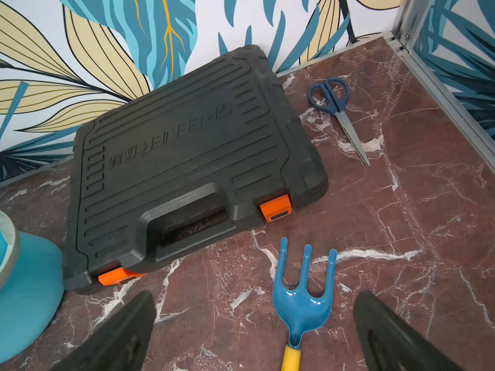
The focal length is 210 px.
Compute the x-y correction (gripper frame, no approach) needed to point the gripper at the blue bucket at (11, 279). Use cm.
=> 29.8 cm left, then 12.5 cm down.
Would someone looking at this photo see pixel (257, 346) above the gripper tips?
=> No.
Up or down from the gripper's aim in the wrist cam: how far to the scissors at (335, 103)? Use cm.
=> 4.2 cm up.
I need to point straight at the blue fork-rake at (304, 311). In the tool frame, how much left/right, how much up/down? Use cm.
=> 6.1 cm right, then 15.4 cm down.
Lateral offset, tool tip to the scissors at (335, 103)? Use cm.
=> 13.5 cm right.
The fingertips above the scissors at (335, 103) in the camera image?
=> No.
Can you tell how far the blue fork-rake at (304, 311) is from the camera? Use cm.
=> Around 25.2 cm.
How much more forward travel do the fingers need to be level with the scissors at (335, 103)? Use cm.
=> Around 30.6 cm.
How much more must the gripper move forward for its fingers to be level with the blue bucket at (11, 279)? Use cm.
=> Around 11.5 cm.
